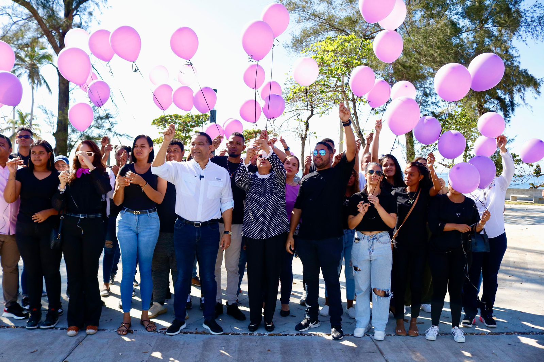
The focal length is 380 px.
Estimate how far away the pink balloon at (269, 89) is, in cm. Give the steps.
Opposite edges: (260, 93), (281, 88)
True span ≈ 31.9 cm
Span in the image = √((281 − 260)² + (93 − 88)²) = 22 px
Distance = focal length × true span ÷ span in the image = 380 × 31.9 ÷ 22 = 551.0 cm
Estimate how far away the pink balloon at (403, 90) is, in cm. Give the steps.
Opposite edges: (390, 91), (416, 91)
True span ≈ 33.5 cm
Span in the image = 416 − 390 = 26 px
Distance = focal length × true span ÷ span in the image = 380 × 33.5 ÷ 26 = 489.6 cm
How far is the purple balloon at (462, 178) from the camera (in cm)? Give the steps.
Opposite edges: (464, 162), (464, 193)
True span ≈ 30.1 cm
Span in the image = 193 − 162 = 31 px
Distance = focal length × true span ÷ span in the image = 380 × 30.1 ÷ 31 = 369.0 cm
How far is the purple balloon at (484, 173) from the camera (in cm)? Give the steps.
Opposite edges: (476, 155), (488, 186)
True span ≈ 34.1 cm
Span in the image = √((488 − 476)² + (186 − 155)²) = 33 px
Distance = focal length × true span ÷ span in the image = 380 × 34.1 ÷ 33 = 392.7 cm
